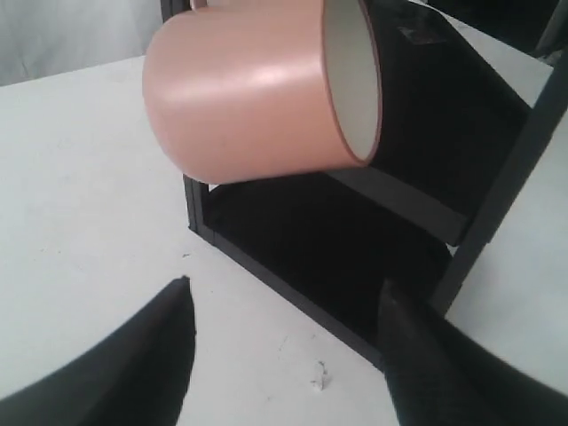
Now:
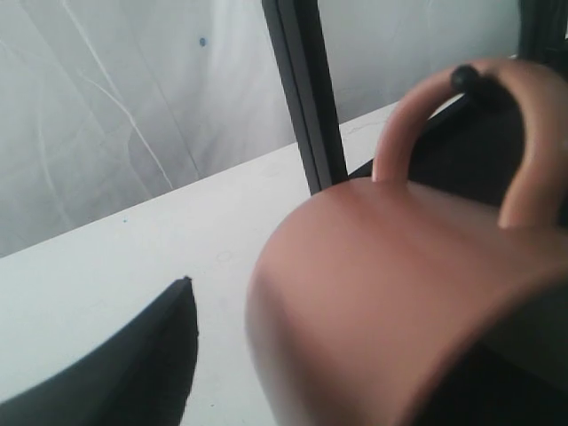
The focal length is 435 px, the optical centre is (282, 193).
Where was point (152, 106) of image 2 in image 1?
out of view
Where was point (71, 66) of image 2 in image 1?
out of view
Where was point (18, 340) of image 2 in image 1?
out of view
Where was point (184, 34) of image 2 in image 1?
out of view
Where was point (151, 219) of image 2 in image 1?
out of view
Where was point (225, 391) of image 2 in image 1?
[66, 246]
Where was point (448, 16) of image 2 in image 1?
out of view
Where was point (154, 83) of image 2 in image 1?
out of view
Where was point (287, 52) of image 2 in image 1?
out of view
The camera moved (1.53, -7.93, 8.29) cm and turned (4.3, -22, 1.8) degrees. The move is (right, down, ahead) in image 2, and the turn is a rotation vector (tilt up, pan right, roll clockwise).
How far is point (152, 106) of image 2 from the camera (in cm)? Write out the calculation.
Match in image 1: out of view, so can't triangulate
Depth ~ 64.7 cm
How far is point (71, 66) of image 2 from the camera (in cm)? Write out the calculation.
Match in image 1: out of view, so can't triangulate
Depth ~ 58.7 cm
